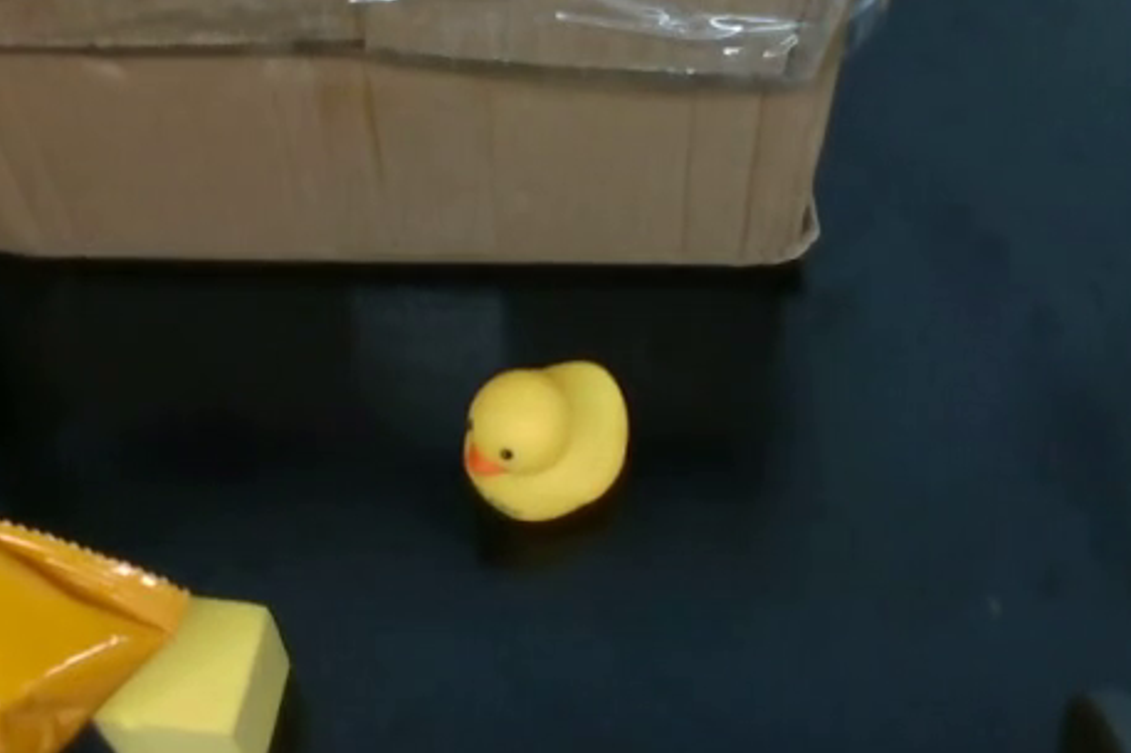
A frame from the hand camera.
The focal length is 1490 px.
Estimate the rubber duck's real width, not how big it looks in the image. I need it in centimeters. Number only.
5.0
How far is the yellow block at [198, 692] located from the rubber duck at [551, 440] in centimeters? Number only.
11.6
